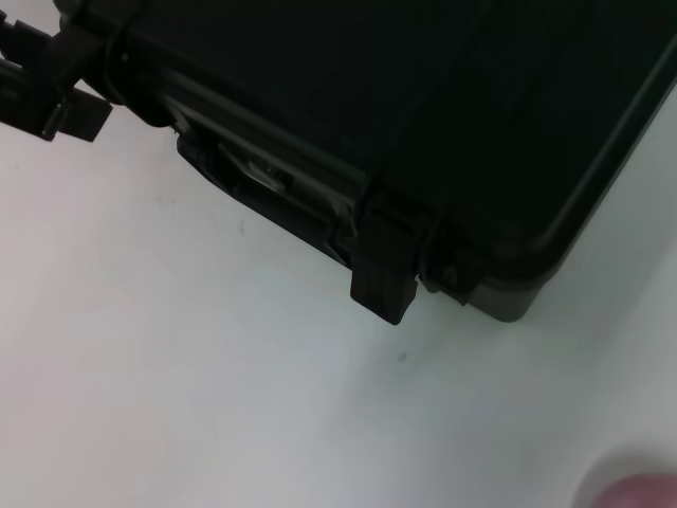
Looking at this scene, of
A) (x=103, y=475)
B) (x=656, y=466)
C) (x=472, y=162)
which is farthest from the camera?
(x=103, y=475)

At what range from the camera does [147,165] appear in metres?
0.394

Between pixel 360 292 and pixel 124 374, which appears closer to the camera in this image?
pixel 360 292

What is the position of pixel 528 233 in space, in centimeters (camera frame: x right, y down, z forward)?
(6.9, -0.5, 22.0)

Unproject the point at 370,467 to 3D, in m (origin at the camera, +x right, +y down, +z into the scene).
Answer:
(0.023, 0.104, 0.314)

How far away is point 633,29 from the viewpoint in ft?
0.772

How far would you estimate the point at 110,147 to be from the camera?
403 mm

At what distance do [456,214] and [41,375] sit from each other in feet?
0.848

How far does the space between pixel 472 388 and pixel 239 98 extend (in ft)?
0.571

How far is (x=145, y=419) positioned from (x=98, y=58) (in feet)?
0.605

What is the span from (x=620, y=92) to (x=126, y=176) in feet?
0.905

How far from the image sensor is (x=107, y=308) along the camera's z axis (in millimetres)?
370

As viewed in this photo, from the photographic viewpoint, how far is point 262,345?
34.3 cm

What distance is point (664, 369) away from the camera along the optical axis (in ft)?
0.993

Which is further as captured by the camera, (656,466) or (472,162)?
(656,466)

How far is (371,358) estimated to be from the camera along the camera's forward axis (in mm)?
327

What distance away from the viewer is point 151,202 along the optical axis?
386 millimetres

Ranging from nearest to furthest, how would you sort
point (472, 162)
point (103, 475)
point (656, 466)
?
point (472, 162) < point (656, 466) < point (103, 475)

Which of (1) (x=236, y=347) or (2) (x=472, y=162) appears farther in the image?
(1) (x=236, y=347)

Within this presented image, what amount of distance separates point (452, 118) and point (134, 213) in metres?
0.220

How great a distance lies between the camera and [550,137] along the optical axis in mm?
226

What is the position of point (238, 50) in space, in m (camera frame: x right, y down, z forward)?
(-0.032, -0.075, 0.251)

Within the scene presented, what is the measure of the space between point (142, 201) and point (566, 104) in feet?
0.814
